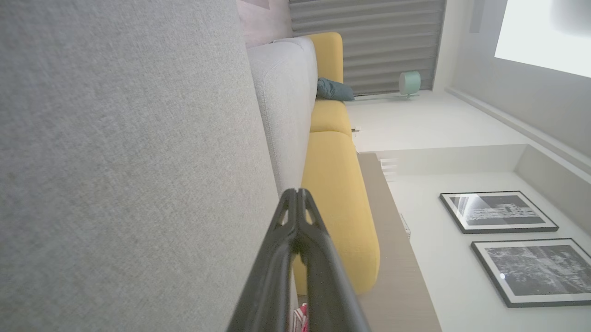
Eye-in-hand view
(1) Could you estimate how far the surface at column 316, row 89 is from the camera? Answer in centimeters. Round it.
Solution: I'd say 217 cm.
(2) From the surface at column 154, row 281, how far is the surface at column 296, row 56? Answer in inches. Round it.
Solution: Estimated: 45 in.
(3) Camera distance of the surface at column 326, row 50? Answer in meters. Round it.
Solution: Approximately 2.60 m.
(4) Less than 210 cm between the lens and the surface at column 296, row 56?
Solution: yes
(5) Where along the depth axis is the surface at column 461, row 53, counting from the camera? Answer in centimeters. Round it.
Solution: Roughly 309 cm.
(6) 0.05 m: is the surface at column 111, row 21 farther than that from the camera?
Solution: yes
